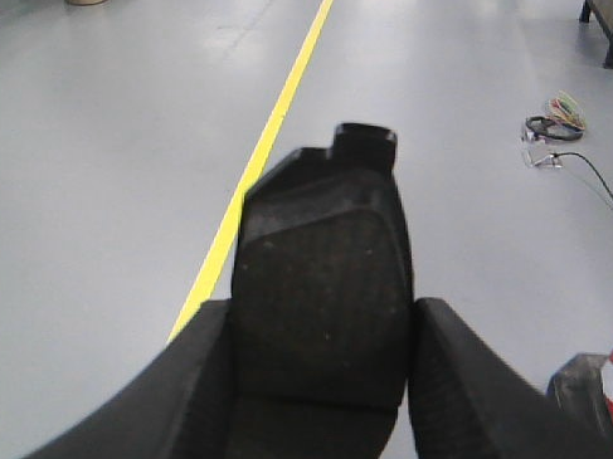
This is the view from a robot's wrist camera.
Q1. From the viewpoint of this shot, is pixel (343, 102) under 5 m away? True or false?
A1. true

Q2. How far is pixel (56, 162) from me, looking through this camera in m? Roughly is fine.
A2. 2.1 m

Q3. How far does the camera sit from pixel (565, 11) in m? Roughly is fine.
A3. 3.2 m

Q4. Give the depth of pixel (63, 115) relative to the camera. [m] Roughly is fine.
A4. 2.4 m

